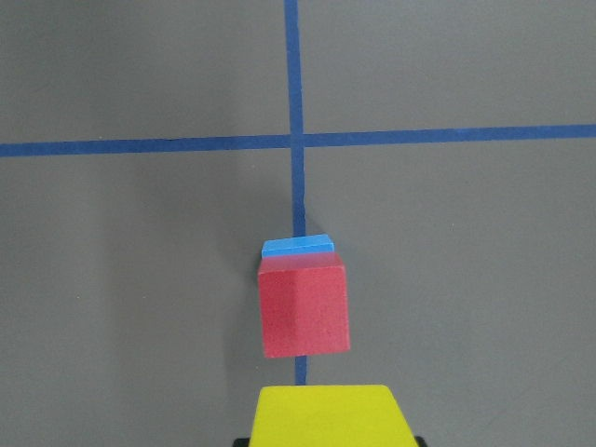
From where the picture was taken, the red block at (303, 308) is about 25 centimetres away.
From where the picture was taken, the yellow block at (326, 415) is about 14 centimetres away.
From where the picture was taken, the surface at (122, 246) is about 33 centimetres away.
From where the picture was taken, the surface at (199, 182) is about 33 centimetres away.
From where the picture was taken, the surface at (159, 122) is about 32 centimetres away.
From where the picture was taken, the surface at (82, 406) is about 35 centimetres away.
